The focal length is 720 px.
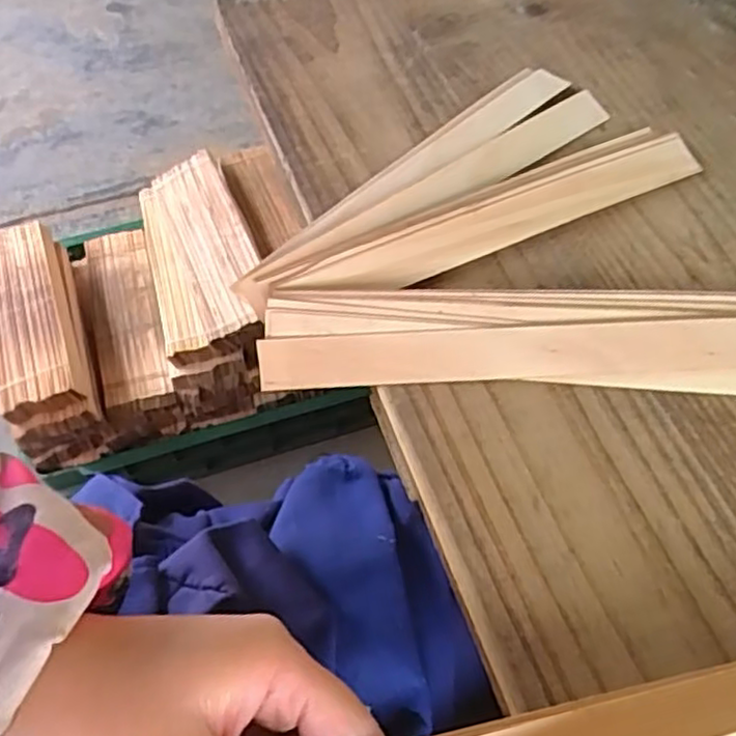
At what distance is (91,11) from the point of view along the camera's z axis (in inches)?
52.76

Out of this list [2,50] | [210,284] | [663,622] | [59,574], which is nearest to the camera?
[59,574]

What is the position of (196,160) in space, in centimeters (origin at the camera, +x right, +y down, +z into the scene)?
(-18.6, -22.5, 78.0)

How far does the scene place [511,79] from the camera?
1.434 feet

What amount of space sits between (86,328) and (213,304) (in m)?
0.173

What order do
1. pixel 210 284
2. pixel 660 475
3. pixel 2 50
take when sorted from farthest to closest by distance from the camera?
1. pixel 2 50
2. pixel 210 284
3. pixel 660 475

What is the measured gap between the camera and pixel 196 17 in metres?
1.304

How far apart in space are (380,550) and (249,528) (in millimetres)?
65

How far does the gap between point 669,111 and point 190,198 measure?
50.2cm

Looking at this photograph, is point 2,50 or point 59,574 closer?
point 59,574

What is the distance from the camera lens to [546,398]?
31.4 cm

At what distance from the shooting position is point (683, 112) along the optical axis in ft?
1.377

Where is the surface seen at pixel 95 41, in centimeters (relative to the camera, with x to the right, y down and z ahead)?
(-48.1, -57.6, 127.2)

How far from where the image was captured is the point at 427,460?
29.9cm

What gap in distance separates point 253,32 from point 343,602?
0.363 meters

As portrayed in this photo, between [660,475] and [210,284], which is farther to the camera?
[210,284]

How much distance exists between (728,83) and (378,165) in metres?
0.224

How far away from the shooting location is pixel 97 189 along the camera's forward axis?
3.555 feet

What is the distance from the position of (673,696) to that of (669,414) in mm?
120

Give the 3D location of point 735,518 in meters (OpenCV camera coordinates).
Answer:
(0.145, 0.059, 0.284)

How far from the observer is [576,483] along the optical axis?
29.2cm

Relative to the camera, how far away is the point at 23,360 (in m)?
0.695

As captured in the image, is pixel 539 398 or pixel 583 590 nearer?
pixel 583 590
